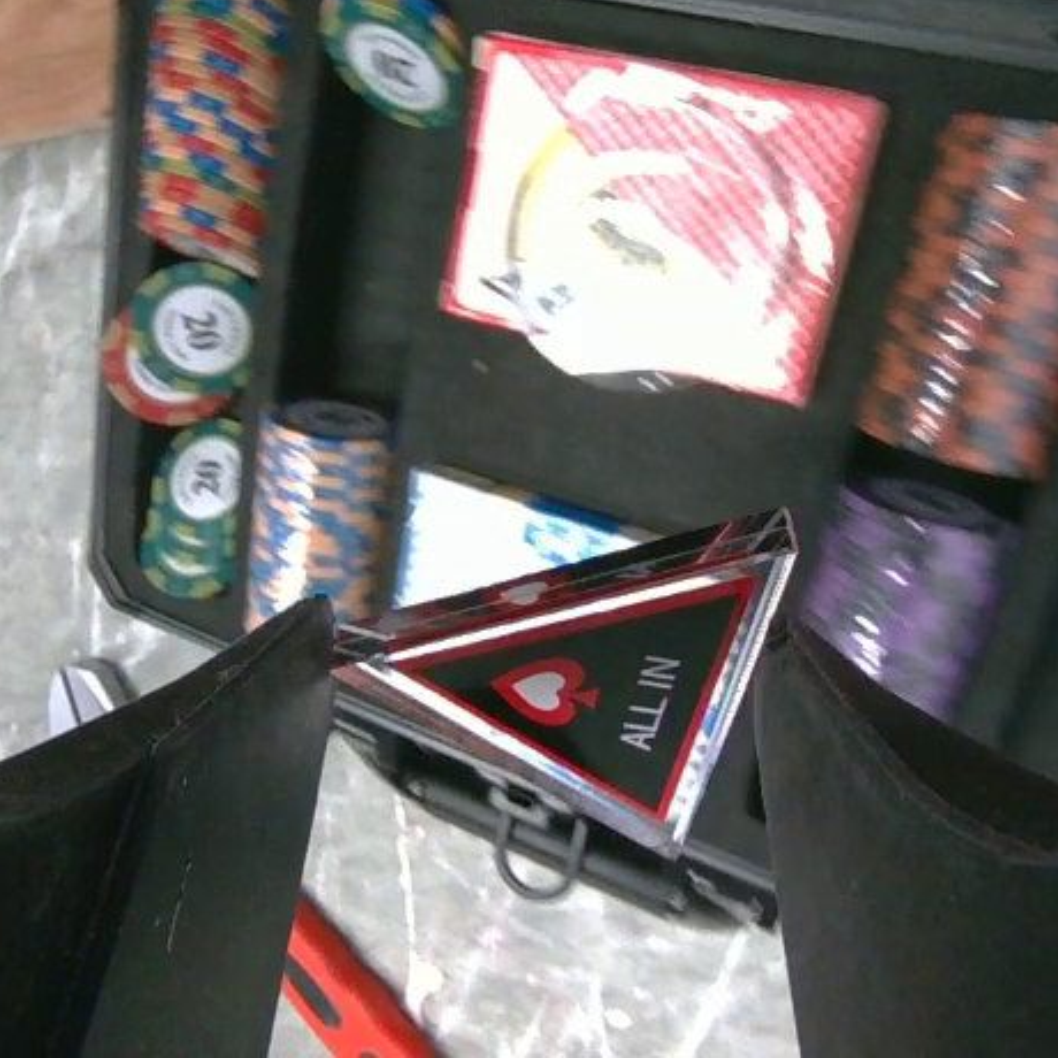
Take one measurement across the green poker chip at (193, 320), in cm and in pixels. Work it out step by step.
Physical size ≈ 3.9 cm
Edge pixels: (193, 263), (193, 394)
Size in pixels = 394 - 263 = 131 px
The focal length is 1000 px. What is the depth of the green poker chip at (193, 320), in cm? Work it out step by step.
Depth = focal length × physical size / size in pixels = 1000 × 3.9 / 131 = 29.8 cm
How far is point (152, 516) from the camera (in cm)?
32.0
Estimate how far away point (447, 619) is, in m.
0.152
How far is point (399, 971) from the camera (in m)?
0.390
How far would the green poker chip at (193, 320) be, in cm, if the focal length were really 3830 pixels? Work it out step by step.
Depth = focal length × physical size / size in pixels = 3830 × 3.9 / 131 = 114.0 cm
